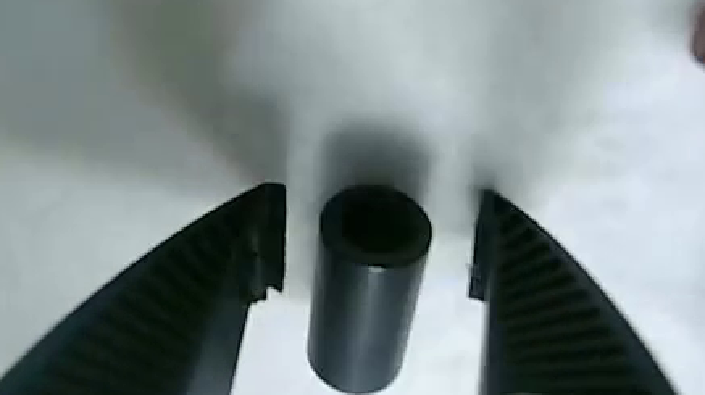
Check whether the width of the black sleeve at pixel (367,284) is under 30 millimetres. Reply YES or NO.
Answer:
YES.
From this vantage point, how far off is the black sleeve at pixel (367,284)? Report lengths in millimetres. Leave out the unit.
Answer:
121
